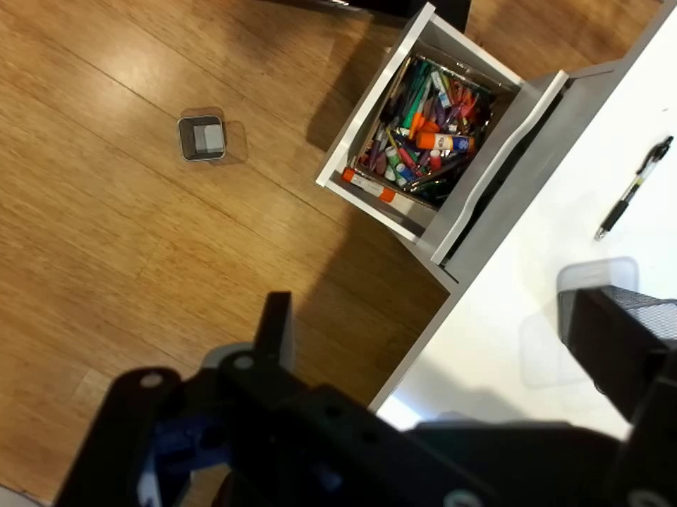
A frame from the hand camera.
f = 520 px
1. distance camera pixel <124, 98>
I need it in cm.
Depth: 121.8 cm.
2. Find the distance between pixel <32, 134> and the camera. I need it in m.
Somewhere near 1.216 m.
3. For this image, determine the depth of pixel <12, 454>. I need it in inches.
Its depth is about 55.4 in.
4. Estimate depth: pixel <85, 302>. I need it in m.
1.328 m from the camera.
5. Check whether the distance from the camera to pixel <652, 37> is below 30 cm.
no
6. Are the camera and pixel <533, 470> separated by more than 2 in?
yes
